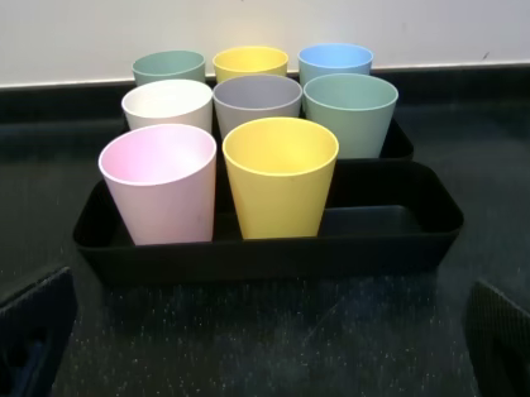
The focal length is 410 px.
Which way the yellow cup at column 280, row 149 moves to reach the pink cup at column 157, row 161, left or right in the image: left.
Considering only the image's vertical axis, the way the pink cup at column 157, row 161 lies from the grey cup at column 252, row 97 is down.
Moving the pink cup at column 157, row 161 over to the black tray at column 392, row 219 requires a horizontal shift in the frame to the right.
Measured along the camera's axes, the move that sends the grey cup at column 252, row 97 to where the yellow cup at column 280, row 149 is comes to 2.0 centimeters to the right, 5.0 centimeters down and 6.9 centimeters back.
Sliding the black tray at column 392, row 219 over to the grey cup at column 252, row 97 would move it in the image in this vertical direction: up.
